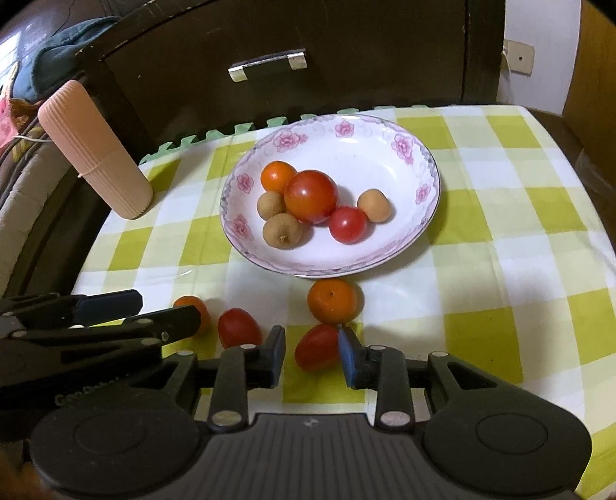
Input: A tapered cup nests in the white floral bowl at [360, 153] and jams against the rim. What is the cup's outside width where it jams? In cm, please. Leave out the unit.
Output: 17.6
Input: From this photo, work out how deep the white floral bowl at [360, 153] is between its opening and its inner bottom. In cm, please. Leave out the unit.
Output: 2.9
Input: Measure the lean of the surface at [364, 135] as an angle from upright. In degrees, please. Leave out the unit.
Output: 45
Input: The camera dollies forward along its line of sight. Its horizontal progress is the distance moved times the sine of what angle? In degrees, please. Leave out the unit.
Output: 33
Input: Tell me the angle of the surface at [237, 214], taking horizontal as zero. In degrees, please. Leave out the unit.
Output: 47
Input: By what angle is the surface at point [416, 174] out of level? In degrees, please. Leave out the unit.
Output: 48
